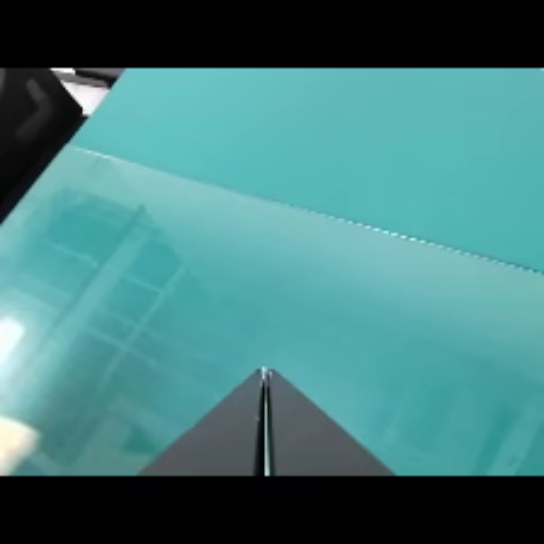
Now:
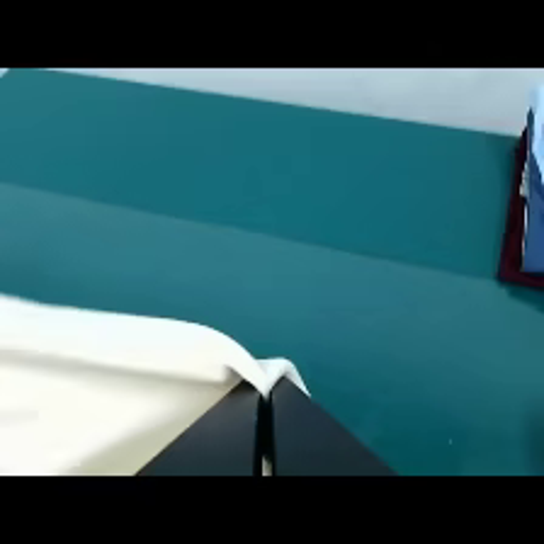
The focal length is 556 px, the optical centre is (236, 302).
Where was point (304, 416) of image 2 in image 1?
on the gripper
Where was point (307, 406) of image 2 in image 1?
on the gripper
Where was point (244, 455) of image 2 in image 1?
on the gripper
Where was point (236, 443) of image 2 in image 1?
on the gripper
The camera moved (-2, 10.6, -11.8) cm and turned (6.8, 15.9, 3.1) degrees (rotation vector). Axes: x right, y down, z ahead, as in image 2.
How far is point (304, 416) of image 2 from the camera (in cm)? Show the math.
Match in image 1: it moves with the camera, so can't triangulate
Depth: about 13.4 cm
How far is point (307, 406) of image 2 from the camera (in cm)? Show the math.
Match in image 1: it moves with the camera, so can't triangulate
Depth: about 14.0 cm
